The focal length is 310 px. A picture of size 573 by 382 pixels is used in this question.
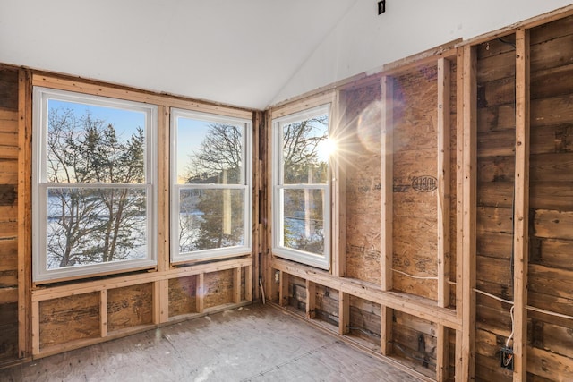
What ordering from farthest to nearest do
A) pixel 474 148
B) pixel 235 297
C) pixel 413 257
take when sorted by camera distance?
pixel 235 297
pixel 413 257
pixel 474 148

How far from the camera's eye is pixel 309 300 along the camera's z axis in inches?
137

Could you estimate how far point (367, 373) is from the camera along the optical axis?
2469mm

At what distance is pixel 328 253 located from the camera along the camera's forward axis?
128 inches

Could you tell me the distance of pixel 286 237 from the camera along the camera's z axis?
3.89 meters

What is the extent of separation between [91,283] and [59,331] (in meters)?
0.50

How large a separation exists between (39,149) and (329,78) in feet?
8.94

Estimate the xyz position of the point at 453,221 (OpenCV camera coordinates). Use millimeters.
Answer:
(1259, 230, 2371)

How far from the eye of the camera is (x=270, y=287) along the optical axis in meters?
4.07

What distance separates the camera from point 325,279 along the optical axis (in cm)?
325

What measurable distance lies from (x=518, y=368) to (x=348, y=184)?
1862mm

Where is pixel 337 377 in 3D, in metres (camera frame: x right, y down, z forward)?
(0.39, 1.44, 2.42)

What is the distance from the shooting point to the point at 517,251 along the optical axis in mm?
1975

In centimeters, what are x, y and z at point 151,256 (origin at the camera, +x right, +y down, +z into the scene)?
(-143, 69, 333)

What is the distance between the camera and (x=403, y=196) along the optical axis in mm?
2701

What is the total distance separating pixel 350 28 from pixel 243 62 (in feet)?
3.56

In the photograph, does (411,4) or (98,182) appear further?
(98,182)

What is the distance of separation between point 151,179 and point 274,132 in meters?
1.55

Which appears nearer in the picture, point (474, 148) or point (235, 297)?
point (474, 148)

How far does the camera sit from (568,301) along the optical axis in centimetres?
185

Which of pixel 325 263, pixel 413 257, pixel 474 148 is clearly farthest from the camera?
pixel 325 263

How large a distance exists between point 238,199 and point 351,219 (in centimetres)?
153

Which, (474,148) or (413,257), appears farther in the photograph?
(413,257)
